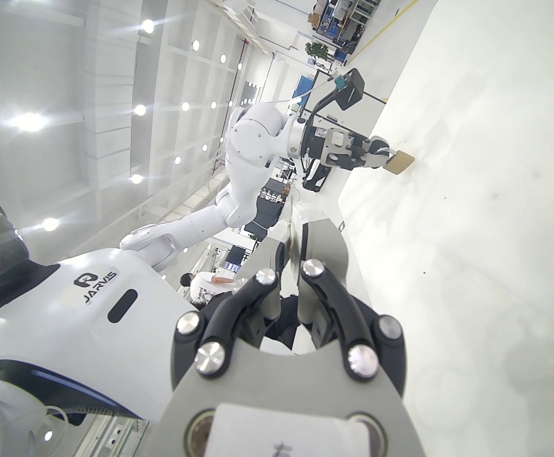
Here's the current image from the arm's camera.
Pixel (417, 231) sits 30.7 cm from the camera.
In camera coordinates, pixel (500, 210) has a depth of 19.8 cm.
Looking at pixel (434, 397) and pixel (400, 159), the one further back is pixel (400, 159).
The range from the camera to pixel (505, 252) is 18.2 cm.
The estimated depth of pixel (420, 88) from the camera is 43.3 cm.
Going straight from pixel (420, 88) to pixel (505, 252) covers 40.5 cm.
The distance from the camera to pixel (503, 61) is 24.4 cm.
